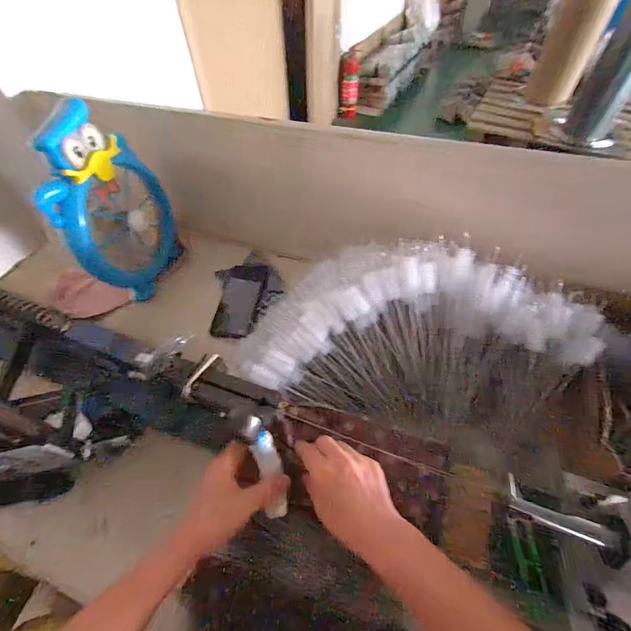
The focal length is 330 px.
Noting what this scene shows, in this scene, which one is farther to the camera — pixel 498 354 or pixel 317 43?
pixel 317 43

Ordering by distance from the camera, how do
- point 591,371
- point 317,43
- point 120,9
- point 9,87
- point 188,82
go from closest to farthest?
point 591,371, point 9,87, point 120,9, point 188,82, point 317,43

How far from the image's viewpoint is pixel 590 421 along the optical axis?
15.85 inches

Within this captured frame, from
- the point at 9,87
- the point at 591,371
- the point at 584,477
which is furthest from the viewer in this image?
the point at 9,87

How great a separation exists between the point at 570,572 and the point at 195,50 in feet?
6.094

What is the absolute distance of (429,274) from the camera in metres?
0.419

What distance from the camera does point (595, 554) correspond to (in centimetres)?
30.7

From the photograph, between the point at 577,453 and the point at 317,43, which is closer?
the point at 577,453

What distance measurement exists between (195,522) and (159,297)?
0.461 meters

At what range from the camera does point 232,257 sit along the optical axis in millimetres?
770

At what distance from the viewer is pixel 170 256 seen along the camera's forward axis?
697 mm

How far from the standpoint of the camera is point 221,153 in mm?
707

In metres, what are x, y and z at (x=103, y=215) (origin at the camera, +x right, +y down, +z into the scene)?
(-0.372, -0.176, 0.575)

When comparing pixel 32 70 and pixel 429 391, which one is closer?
pixel 429 391

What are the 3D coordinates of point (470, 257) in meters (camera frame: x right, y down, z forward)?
(0.202, -0.075, 0.426)

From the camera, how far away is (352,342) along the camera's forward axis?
1.464 feet

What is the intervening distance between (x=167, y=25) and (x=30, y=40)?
596mm

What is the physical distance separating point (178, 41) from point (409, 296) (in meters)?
1.433

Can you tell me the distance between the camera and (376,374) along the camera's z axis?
0.457 metres

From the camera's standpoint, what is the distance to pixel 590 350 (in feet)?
1.442

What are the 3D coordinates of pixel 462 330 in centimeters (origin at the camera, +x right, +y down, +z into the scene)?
(20.3, 2.1, 45.3)

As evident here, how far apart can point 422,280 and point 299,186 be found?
0.473m

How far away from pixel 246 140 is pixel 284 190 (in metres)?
0.130
